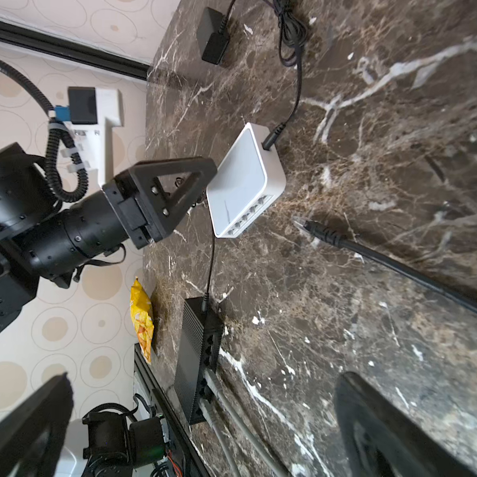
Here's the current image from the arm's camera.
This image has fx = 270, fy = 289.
1. For the black ribbed switch box @ (198, 341) to reach the plug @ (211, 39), which vertical direction in the image does it need to move?
up
2. Can you tell me which way the gripper should slide sideways to avoid the plug?
left
